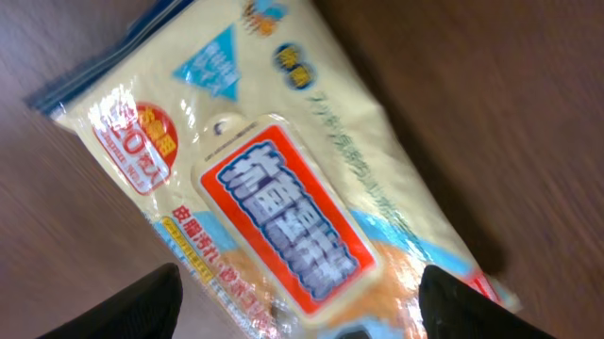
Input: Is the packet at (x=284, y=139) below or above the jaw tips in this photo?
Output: Above.
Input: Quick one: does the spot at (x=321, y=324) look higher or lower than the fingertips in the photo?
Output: Lower.
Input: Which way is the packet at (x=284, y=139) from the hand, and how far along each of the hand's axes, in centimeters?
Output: Left: 0.7 cm / up: 2.7 cm / forward: 5.4 cm.
